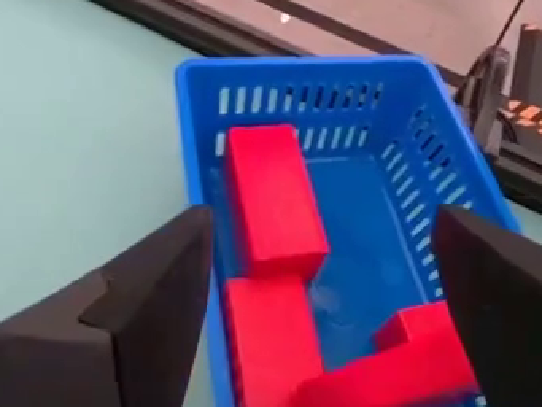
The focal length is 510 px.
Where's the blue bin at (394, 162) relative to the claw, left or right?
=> Right.
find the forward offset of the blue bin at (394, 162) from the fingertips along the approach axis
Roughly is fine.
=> About 5in.
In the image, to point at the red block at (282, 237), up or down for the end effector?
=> Down.
